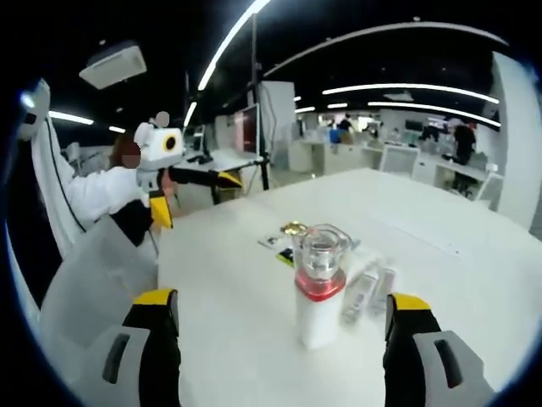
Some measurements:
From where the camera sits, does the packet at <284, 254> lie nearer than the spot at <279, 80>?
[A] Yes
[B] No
A
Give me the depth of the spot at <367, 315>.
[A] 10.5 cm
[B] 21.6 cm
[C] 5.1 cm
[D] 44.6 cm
B
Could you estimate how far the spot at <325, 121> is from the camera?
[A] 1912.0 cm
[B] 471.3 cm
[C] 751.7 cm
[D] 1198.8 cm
B
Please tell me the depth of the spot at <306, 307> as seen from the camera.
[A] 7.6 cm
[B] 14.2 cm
B
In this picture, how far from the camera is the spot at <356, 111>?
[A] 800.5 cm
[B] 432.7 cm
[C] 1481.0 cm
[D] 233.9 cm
B
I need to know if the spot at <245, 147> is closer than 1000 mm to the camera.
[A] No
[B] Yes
B
